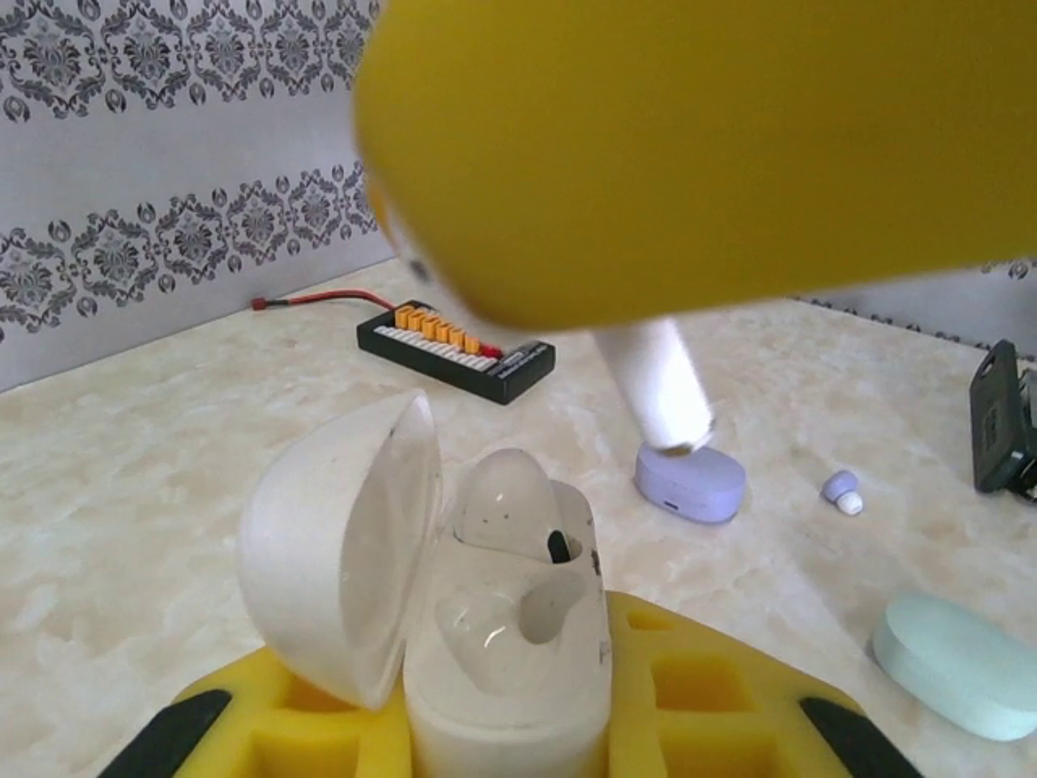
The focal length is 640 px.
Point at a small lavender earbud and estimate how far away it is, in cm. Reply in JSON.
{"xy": [841, 491], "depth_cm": 34.9}
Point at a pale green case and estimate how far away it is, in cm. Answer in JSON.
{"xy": [956, 641], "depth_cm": 24.9}
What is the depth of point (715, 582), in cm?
30.7
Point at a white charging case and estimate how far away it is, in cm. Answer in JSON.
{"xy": [504, 650], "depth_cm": 6.1}
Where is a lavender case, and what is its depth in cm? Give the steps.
Pixel: (692, 480)
Opposite edges: (636, 480), (744, 489)
Size in the image = sqrt((744 - 636)^2 + (489 - 480)^2) = 108 px
Real size ≈ 5.7 cm
Depth = focal length * real size / size in the image = 640 * 5.7 / 108 = 33.8 cm
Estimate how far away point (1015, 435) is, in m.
0.36
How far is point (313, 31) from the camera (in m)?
0.53
